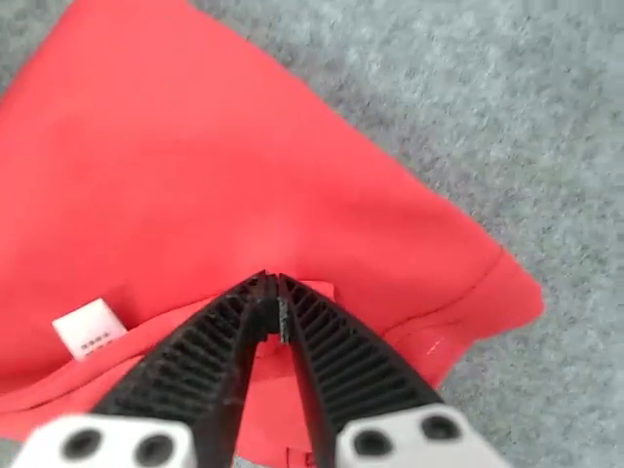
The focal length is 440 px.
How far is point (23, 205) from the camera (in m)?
0.147
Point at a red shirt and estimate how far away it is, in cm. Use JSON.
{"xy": [172, 168], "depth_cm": 15.2}
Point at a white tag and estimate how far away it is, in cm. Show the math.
Location: (90, 327)
Endpoints: (78, 309), (101, 347)
Apparent size = √((101 − 78)² + (347 − 309)²) = 44 px
Actual size ≈ 1.5 cm
Depth = focal length × actual size / apparent size = 440 × 1.5 / 44 = 15.0 cm
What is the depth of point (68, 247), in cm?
15.0
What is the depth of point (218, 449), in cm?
8.7
